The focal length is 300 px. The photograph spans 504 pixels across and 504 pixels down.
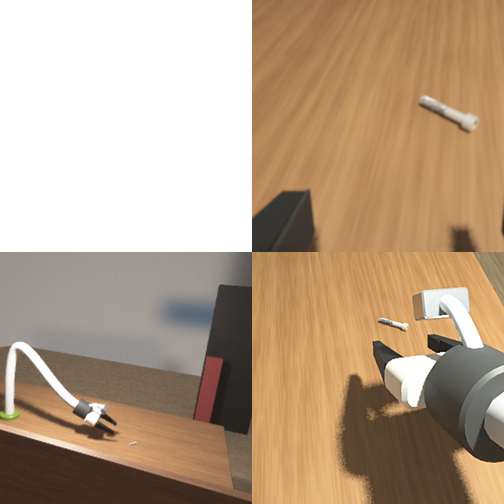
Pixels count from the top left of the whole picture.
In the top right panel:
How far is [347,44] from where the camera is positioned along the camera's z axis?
268 millimetres

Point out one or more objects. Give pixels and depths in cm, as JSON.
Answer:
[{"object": "bolt", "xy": [450, 113], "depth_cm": 17.3}]

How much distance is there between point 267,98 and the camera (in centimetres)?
23.2

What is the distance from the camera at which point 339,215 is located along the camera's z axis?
150 mm

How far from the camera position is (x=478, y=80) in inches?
7.84

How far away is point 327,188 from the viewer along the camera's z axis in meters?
0.163

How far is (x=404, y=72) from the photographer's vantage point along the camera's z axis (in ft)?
0.729

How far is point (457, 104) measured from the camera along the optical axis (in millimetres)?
187
